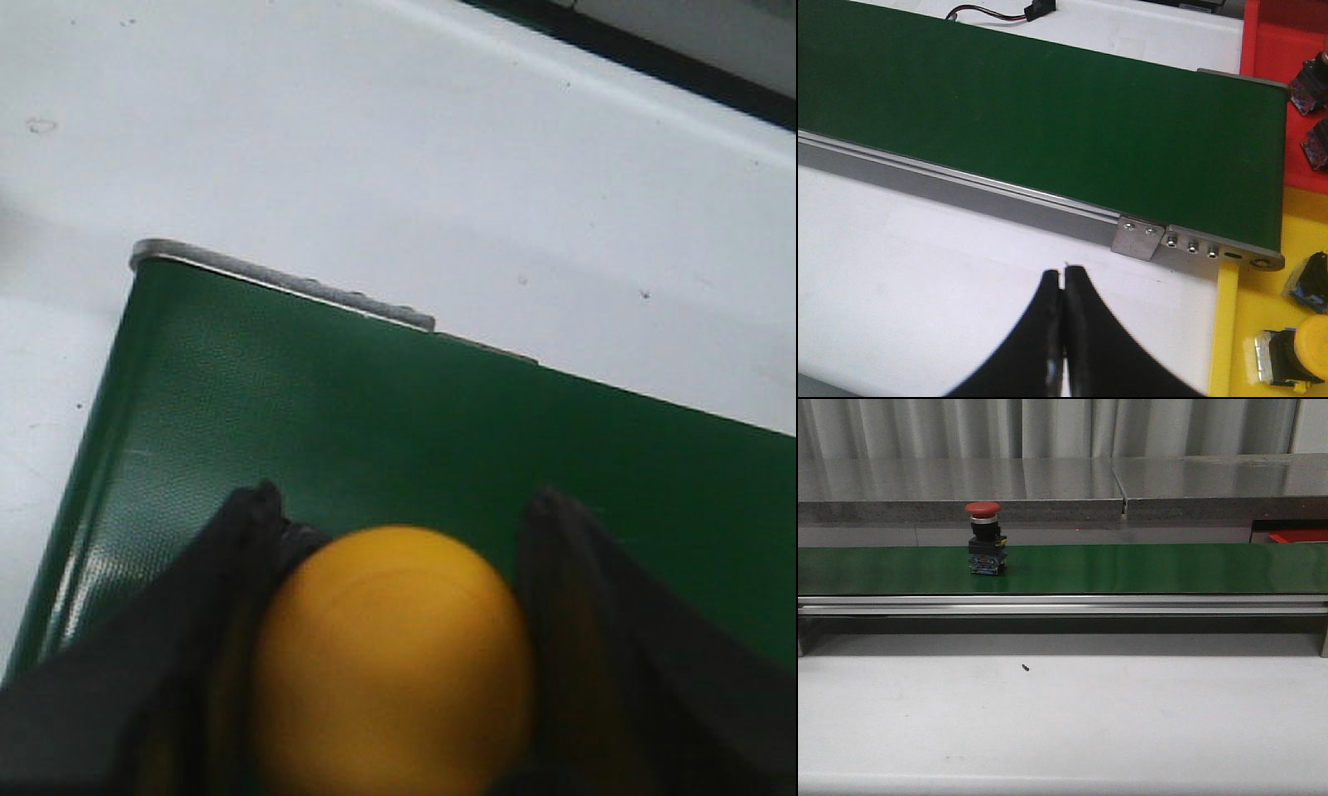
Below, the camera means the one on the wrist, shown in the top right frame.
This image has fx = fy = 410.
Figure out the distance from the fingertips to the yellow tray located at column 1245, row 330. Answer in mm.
257
